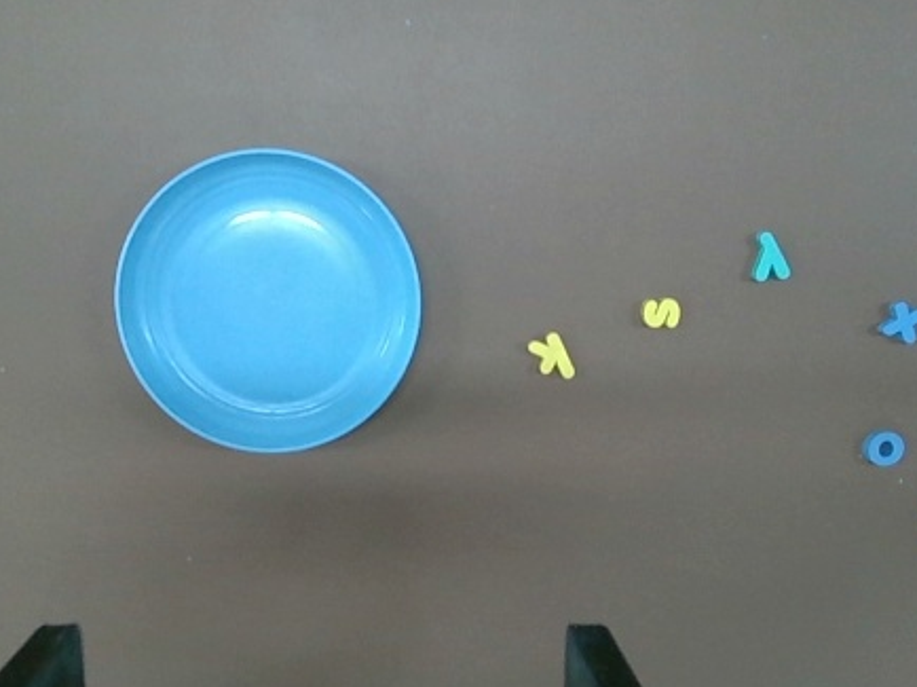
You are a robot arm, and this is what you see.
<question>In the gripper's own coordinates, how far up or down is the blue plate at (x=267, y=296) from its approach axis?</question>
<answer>Up: 52 millimeters.</answer>
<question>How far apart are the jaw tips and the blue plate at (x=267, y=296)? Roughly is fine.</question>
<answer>395 millimeters.</answer>
